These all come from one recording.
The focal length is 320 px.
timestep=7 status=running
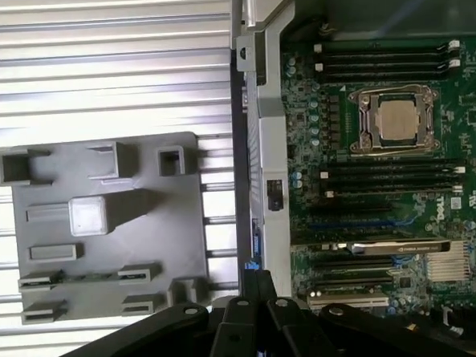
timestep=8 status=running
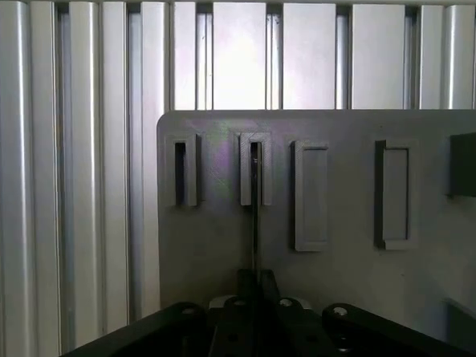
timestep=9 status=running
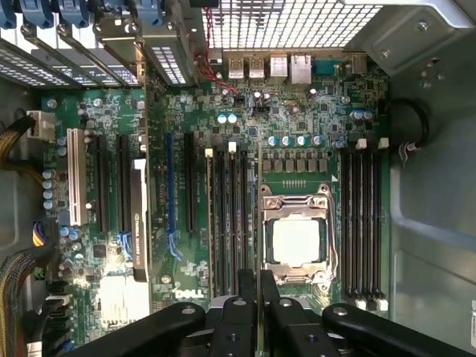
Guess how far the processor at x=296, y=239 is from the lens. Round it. 11 inches
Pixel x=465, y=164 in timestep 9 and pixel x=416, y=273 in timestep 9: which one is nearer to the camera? pixel x=465, y=164 in timestep 9
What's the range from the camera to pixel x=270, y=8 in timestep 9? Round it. 7 inches
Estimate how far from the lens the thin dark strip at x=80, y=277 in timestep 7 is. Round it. 14 inches
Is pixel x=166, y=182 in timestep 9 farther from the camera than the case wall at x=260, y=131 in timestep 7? yes
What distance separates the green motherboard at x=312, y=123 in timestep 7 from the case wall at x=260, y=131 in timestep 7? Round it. 7 inches
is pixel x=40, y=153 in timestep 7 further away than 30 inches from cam no
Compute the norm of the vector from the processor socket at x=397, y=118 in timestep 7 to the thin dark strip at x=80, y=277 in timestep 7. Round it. 16 inches
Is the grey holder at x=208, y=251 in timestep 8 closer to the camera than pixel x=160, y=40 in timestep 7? yes
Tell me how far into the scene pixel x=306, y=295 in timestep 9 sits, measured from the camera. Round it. 12 inches
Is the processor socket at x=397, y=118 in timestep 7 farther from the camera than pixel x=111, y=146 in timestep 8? yes
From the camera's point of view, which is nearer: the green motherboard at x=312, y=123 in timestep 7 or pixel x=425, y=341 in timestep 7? pixel x=425, y=341 in timestep 7
